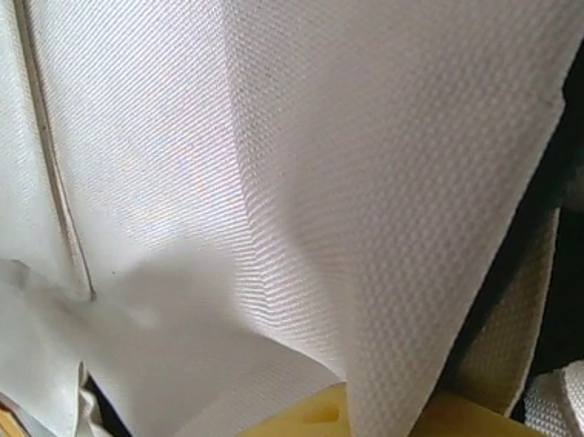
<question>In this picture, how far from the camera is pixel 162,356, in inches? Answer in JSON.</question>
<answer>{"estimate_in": 8.8}</answer>
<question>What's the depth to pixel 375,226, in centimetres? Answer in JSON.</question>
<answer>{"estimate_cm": 7.2}</answer>
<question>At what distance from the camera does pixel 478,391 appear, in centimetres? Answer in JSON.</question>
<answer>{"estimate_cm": 8.3}</answer>
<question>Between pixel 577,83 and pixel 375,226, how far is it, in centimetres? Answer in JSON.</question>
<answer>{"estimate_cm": 2.8}</answer>
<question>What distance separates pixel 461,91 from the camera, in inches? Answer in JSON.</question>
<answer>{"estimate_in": 2.5}</answer>
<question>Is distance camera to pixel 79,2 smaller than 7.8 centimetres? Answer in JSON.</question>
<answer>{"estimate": false}</answer>
